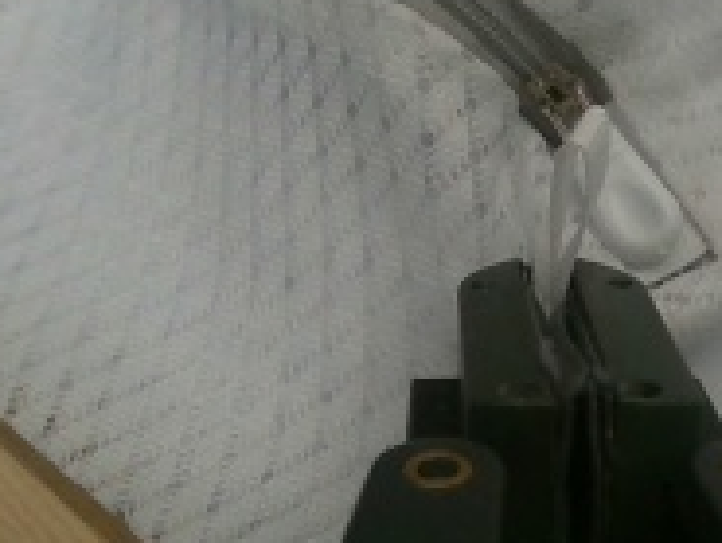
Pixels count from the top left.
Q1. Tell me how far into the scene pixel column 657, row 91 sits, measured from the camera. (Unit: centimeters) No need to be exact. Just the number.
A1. 13

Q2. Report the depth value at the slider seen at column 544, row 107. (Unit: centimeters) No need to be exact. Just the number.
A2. 13

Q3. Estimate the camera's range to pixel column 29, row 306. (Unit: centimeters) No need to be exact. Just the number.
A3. 15

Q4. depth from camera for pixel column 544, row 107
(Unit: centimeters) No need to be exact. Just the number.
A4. 13

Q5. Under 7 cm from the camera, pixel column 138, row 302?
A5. No

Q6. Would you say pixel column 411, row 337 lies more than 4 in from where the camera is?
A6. Yes

